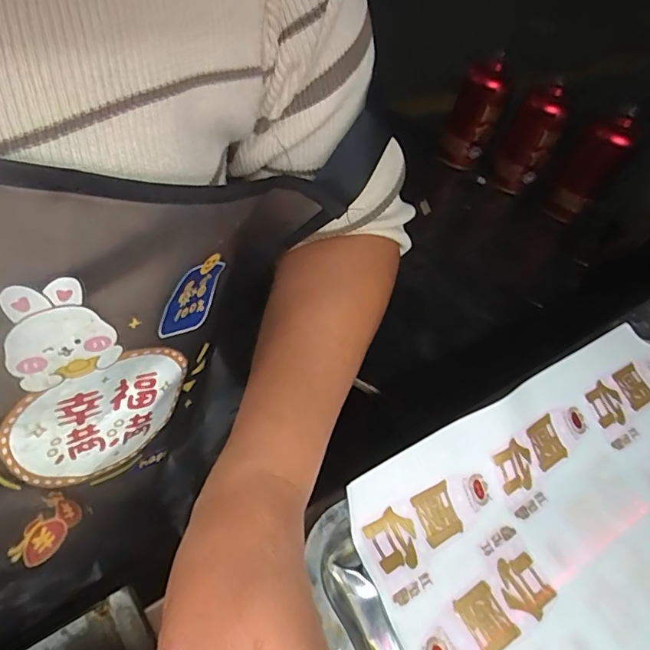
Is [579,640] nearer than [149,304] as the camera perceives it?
No

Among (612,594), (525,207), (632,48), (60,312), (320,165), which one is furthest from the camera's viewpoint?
(525,207)

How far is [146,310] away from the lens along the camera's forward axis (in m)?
0.21

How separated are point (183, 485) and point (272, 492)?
0.519 feet

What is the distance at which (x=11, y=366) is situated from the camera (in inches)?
7.44

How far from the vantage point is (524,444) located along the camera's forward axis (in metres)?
0.33

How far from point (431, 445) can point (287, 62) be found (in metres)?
0.22

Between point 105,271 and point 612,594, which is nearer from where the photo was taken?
point 105,271

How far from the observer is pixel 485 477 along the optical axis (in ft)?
1.03

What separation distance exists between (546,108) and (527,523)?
0.72 metres

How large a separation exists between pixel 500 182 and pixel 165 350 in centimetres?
80.8

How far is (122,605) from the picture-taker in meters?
0.21

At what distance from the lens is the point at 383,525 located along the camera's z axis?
0.923 ft

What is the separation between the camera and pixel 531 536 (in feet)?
1.00

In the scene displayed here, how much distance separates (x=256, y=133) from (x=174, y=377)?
0.418ft

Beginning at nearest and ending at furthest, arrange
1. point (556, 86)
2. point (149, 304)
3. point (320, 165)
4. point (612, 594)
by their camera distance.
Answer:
1. point (149, 304)
2. point (320, 165)
3. point (612, 594)
4. point (556, 86)

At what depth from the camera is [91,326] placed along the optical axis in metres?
0.20

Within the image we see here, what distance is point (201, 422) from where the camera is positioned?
0.34m

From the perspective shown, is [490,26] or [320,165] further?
[490,26]

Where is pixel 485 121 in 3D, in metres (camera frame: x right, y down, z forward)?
(0.268, -0.340, 0.841)

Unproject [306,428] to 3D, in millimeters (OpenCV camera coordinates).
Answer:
(-8, 47, 229)

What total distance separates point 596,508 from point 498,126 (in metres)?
0.74

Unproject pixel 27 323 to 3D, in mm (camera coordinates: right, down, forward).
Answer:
(-107, 0, 182)
